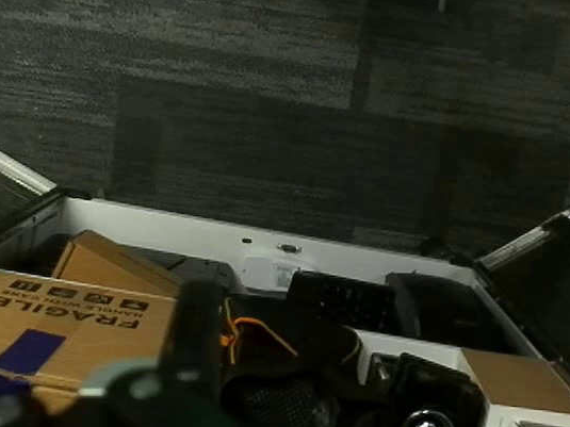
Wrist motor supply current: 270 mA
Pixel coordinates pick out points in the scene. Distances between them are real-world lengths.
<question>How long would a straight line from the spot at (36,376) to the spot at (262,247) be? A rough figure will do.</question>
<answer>46 centimetres.</answer>
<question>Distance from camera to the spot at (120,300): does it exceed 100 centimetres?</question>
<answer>No.</answer>
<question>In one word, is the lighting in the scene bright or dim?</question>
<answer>Dim</answer>
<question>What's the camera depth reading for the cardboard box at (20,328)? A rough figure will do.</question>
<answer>77 centimetres.</answer>
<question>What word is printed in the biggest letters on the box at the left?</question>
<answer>The word FRAGILE</answer>
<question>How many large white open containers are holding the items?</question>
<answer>There is one large white open container.</answer>
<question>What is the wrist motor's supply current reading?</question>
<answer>270 mA</answer>
